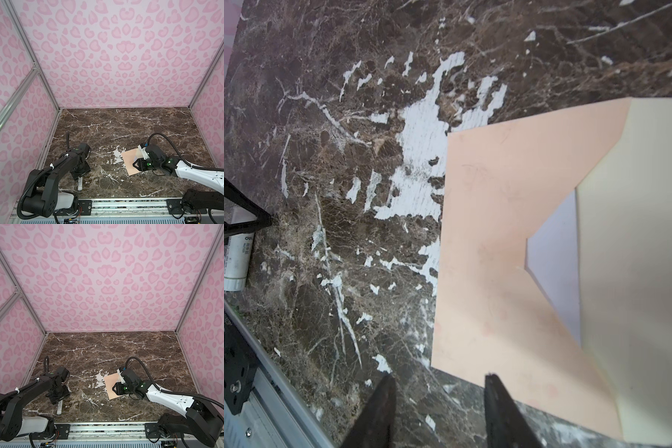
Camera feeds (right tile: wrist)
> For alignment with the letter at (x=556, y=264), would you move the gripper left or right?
Right.
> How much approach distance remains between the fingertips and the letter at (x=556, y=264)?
2.2 inches.
